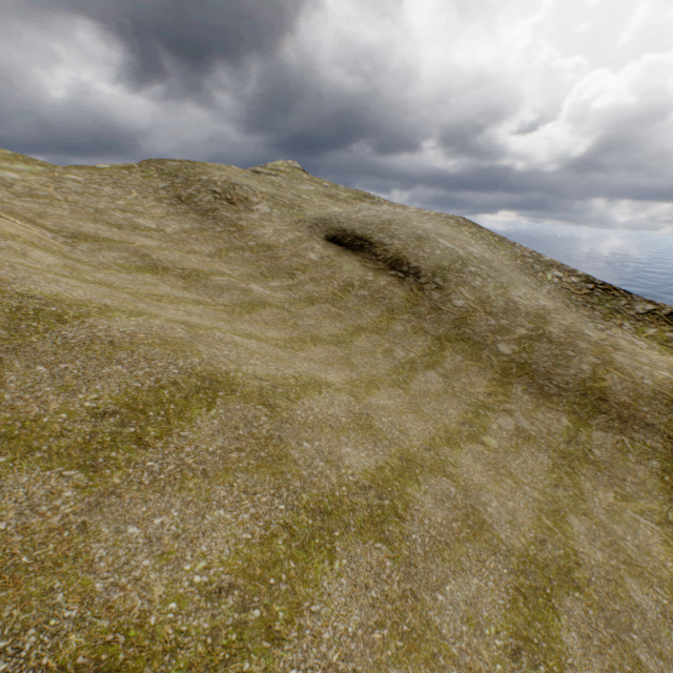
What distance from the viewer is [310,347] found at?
12602 mm

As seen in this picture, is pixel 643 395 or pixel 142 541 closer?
pixel 142 541

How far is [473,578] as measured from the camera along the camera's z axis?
6.02m

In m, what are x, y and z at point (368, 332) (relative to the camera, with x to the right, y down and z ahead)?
(1.50, -0.17, 15.79)

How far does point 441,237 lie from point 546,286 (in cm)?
1353

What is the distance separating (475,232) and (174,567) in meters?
41.2

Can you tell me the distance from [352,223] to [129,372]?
2200 centimetres

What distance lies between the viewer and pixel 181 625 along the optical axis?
138 inches

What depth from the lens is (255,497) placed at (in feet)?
16.9

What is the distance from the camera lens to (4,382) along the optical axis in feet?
16.3

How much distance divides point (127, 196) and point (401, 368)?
72.0ft

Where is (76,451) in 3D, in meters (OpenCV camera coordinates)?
(-3.56, 1.57, 4.60)

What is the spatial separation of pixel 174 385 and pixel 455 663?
19.8ft

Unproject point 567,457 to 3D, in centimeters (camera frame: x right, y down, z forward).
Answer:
(795, 418, 1159)

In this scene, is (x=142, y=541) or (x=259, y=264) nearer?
(x=142, y=541)

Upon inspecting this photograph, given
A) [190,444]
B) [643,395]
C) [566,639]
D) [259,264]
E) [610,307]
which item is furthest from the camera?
[610,307]

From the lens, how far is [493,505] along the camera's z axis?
26.2 feet

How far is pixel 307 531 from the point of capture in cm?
508

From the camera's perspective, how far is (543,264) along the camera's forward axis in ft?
117

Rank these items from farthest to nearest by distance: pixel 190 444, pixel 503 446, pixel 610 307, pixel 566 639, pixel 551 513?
pixel 610 307 > pixel 503 446 > pixel 551 513 > pixel 566 639 > pixel 190 444

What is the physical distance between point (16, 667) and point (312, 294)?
1571cm

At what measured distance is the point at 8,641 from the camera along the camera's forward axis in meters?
2.96
